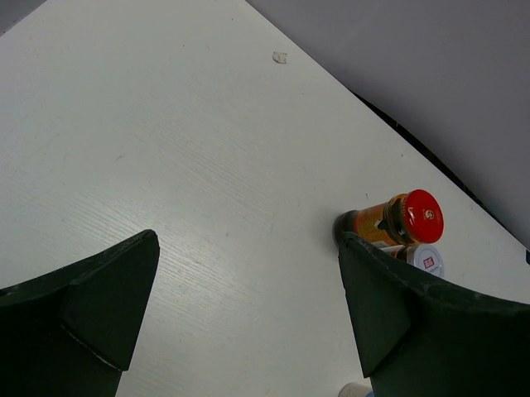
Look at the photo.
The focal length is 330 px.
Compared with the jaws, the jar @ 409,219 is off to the right.
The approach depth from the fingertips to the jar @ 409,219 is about 14 centimetres.
